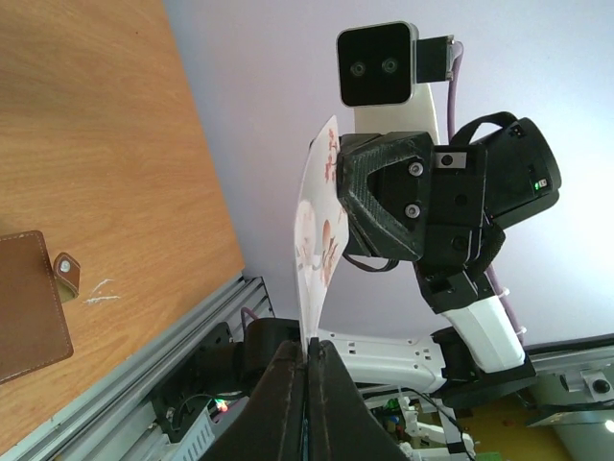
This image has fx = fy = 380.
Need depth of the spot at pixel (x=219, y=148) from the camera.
Estimated at 75.6 cm.

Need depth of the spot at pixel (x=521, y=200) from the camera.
Estimated at 26.4 cm.

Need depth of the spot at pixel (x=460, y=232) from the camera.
Estimated at 19.1 cm.

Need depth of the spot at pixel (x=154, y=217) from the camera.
Estimated at 51.1 cm.

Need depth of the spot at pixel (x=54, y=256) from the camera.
Estimated at 34.7 cm.

